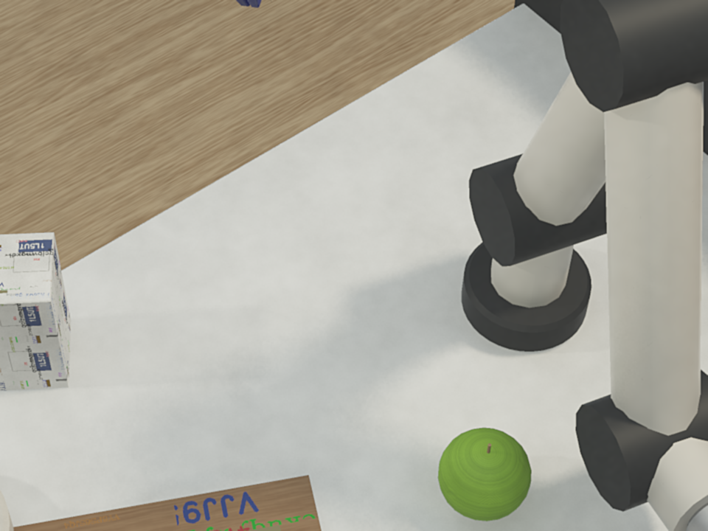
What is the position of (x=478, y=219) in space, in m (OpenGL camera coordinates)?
(0.096, 0.036, -1.282)

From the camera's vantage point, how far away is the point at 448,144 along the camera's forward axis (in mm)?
1472

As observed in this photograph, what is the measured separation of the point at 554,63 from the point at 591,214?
333mm

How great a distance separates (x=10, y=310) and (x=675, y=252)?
1.598ft

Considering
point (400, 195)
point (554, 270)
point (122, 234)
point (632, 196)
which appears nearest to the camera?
point (632, 196)

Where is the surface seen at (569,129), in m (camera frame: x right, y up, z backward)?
(0.143, 0.090, -1.102)

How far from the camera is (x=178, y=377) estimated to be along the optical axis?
4.321 ft

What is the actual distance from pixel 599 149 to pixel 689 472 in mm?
226

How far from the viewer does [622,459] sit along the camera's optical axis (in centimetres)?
112.8

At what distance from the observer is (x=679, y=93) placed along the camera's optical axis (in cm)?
100.3

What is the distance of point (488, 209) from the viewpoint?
4.112 ft

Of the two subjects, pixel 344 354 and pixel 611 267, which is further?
pixel 344 354

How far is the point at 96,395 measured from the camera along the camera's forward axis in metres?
1.305

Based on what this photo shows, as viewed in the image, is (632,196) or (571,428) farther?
(571,428)

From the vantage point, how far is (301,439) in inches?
50.60

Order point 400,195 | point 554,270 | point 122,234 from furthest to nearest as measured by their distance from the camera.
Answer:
1. point 122,234
2. point 400,195
3. point 554,270

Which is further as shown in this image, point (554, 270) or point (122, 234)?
point (122, 234)

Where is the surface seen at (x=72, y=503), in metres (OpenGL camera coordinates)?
(-0.211, -0.179, -1.247)

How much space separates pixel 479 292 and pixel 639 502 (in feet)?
0.823

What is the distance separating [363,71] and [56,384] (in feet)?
5.216

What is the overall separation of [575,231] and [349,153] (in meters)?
0.289

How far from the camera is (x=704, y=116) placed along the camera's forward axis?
1.447m

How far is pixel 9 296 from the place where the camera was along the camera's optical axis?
3.992 ft
